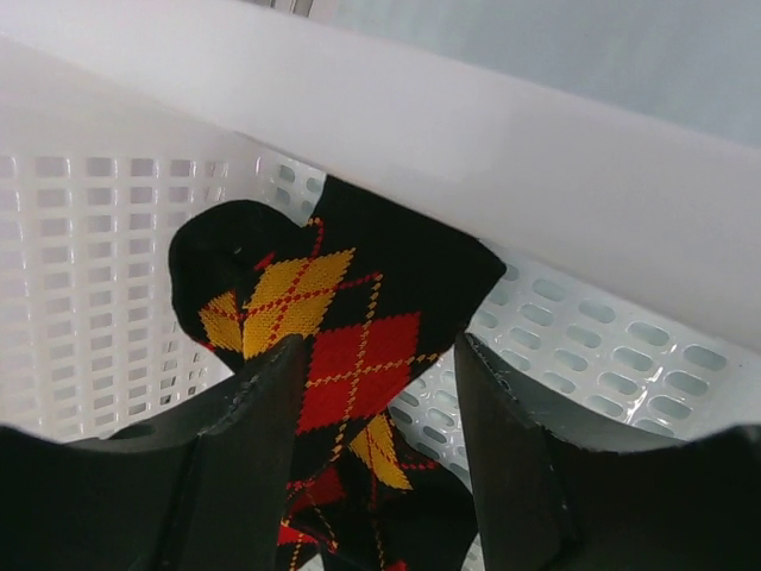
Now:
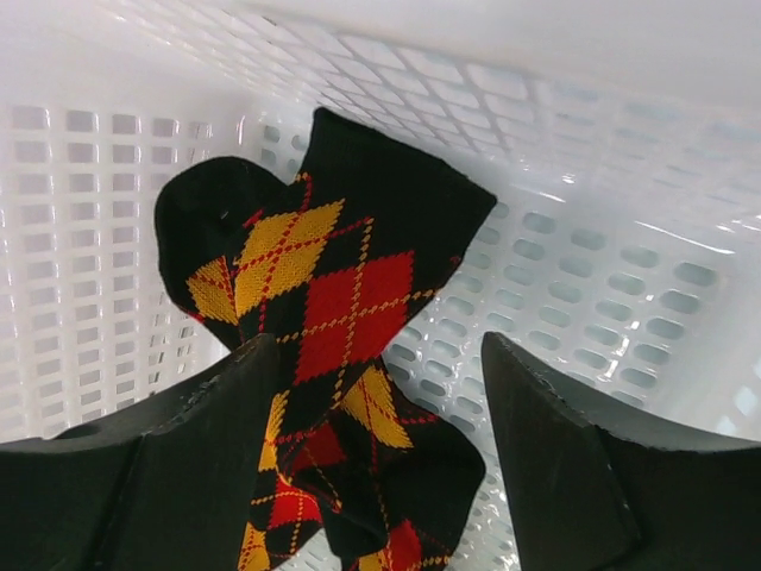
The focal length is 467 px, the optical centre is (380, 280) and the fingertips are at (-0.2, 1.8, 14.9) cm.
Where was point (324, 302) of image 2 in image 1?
[330, 355]
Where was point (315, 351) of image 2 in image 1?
[318, 402]
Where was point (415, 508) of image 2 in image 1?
[411, 553]
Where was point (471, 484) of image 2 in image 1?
[466, 538]
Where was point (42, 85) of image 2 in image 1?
[63, 135]
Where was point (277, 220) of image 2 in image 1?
[288, 266]
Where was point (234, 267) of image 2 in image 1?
[244, 310]
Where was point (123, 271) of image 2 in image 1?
[137, 304]
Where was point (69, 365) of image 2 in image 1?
[84, 391]
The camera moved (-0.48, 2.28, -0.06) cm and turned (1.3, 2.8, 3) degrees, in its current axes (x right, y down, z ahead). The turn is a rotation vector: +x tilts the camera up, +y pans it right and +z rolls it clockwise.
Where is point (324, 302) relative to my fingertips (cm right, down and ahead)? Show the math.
Same point in image 1: (330, 355)
Lens distortion: small
Without the rotation = (330, 355) rotated by (-1.3, -2.8, -3) degrees = (311, 370)
Disparity in y = 370 - 302 = 68 px
Pixels from centre = 370 - 280 = 90 px
Depth = (focal length × move down - pixels from centre × move ahead) / disparity = (467 × 2.28 - 90 × (-0.06)) / 68 = (1064.76 - (-5.4)) / 68 = 1070.16 / 68 = 15.7 cm
Right of the camera = (x - centre x) × depth / focal length = (324 - 380) × 15.7 / 467 = -1.9 cm
Down from the camera = (y - centre y) × depth / focal length = (302 - 280) × 15.7 / 467 = 0.7 cm
Offset = (right, down, depth) - fingertips = (-1.9, 0.7, 15.7) - (-0.2, 1.8, 14.9) = (-1.7, -1.1, 0.8) cm
Between the fingers? maybe
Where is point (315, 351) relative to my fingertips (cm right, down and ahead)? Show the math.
Same point in image 1: (318, 402)
Lens distortion: small
Without the rotation = (318, 402) rotated by (-1.3, -2.8, -3) degrees = (301, 418)
Disparity in y = 418 - 351 = 67 px
Pixels from centre = 418 - 280 = 138 px
Depth = (focal length × move down - pixels from centre × move ahead) / disparity = (467 × 2.28 - 138 × (-0.06)) / 67 = (1064.76 - (-8.28)) / 67 = 1073.04 / 67 = 16.0 cm
Right of the camera = (x - centre x) × depth / focal length = (315 - 380) × 16.0 / 467 = -2.2 cm
Down from the camera = (y - centre y) × depth / focal length = (351 - 280) × 16.0 / 467 = 2.4 cm
Offset = (right, down, depth) - fingertips = (-2.2, 2.4, 16.0) - (-0.2, 1.8, 14.9) = (-2.0, 0.6, 1.1) cm
Between the fingers? maybe
